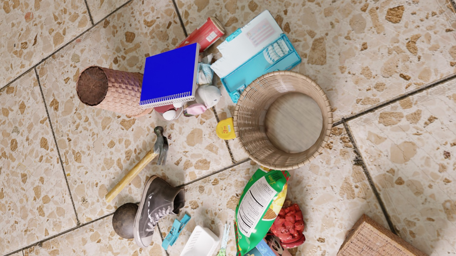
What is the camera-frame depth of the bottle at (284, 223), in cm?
88.1
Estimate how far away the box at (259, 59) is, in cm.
93.1
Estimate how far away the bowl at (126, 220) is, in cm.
109.8
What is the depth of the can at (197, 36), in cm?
99.9
